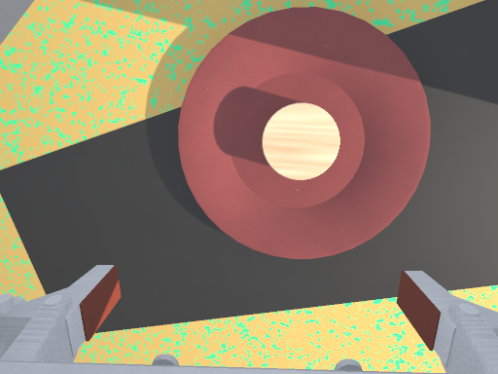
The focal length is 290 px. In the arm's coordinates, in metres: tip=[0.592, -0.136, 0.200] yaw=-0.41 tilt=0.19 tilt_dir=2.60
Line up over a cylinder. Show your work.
Cylinder: at (301, 141)
Spot straight below the gripper: (290, 190)
Offset right in the image ≈ 0.008 m
Offset up in the image ≈ 0.042 m
Image right, in the arm's axes = (cos(yaw), sin(yaw)) = (cos(-0.41), sin(-0.41)) = (0.917, -0.399)
Image up, in the arm's axes = (-sin(yaw), cos(yaw)) = (0.399, 0.917)
Move = offset right × image right + offset up × image up = 0.008 × (0.917, -0.399) + 0.042 × (0.399, 0.917) = (0.024, 0.035) m
Goal = tip + move = (0.592, -0.136) + (0.024, 0.035) = (0.616, -0.101) m
Distance to move = √(0.024² + 0.035²) = 0.042 m
Lined up before the move (within 0.02 m)? 0.042 ≥ 0.02, so no
